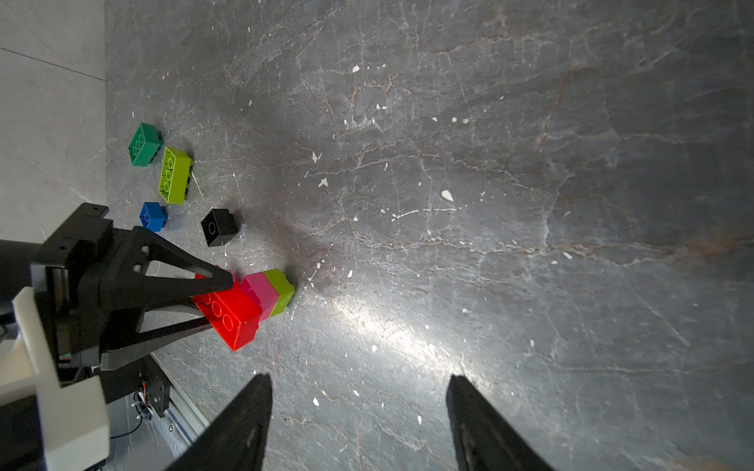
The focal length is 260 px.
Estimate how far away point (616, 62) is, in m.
0.135
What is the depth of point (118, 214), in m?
0.528
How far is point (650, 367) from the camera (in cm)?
13.7
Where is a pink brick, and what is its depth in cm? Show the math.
Position in the image: (257, 288)
Edge pixels: (249, 274), (271, 311)
Size in pixels = √((271 − 249)² + (311 − 274)²) = 43 px
Physical size ≈ 3.8 cm
Distance = focal length × physical size / size in pixels = 260 × 3.8 / 43 = 23.0 cm
